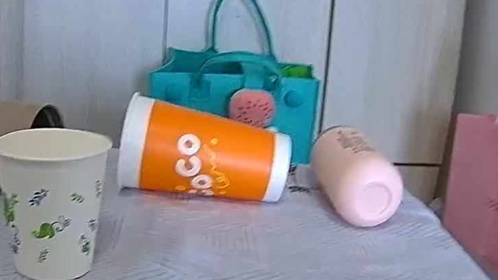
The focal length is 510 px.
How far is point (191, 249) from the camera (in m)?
0.347
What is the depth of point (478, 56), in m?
1.053
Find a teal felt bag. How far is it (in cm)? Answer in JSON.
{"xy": [194, 79], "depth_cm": 83.7}
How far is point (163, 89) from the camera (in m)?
0.846
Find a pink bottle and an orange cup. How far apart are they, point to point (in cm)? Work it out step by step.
Pink bottle: pixel (364, 187), depth ≈ 38.4 cm
Orange cup: pixel (171, 147), depth ≈ 39.6 cm
Difference in the image plane ≈ 15.4 cm
Depth difference = 39.6 − 38.4 = 1.2 cm
Straight-line distance = √(difference in the image plane² + depth difference²) = √(15.4² + 1.2²) = 15.4 cm
